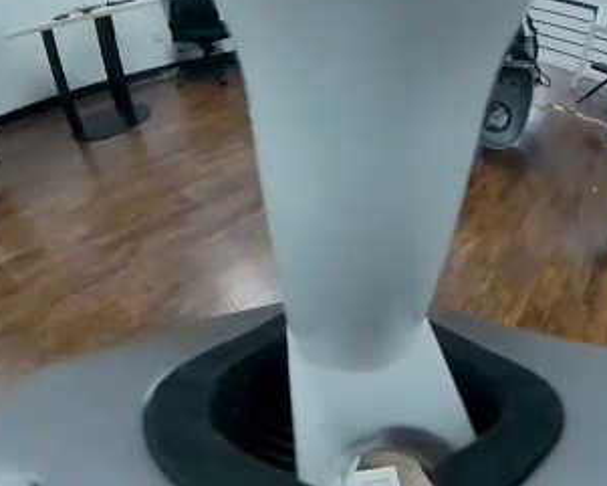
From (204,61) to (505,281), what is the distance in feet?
9.523

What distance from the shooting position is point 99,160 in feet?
4.782

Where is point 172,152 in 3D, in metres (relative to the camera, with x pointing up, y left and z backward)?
(0.441, 0.691, -1.490)

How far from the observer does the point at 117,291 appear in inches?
36.66

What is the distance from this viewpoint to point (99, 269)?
988 mm

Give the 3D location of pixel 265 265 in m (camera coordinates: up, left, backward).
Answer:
(-0.072, 0.122, -1.000)

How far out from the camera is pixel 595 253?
2.970 feet

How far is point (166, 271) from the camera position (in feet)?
3.246

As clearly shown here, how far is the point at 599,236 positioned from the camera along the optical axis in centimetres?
94.9

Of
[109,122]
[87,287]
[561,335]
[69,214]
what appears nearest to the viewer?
[561,335]

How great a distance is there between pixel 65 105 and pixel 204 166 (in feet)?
3.640

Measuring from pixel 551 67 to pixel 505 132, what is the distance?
3.265 metres

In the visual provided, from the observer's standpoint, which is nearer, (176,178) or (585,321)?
(585,321)

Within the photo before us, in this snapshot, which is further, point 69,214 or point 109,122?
point 109,122

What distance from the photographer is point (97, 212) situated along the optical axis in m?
1.182

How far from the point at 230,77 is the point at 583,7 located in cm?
450.0

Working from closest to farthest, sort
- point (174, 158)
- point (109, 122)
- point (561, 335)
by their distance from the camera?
point (561, 335)
point (174, 158)
point (109, 122)

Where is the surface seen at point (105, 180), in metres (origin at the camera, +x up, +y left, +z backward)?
(0.249, 0.947, -1.330)

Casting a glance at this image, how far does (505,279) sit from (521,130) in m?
0.894

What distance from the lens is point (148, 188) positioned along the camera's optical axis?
1282mm

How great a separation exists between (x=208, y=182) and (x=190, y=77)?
63.82 inches

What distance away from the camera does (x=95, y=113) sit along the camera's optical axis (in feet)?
5.993
